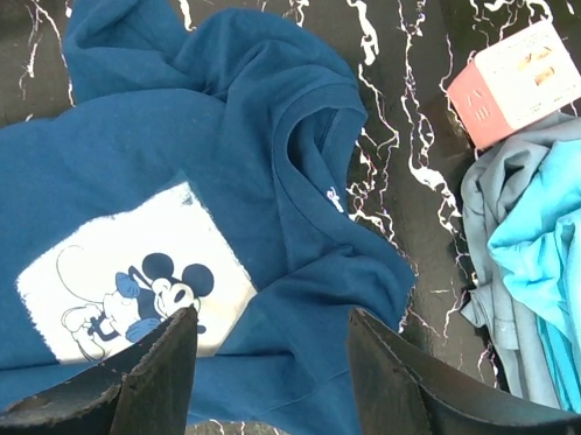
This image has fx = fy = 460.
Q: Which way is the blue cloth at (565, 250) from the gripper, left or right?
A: right
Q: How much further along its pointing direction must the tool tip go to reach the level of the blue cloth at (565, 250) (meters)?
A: 0.119 m
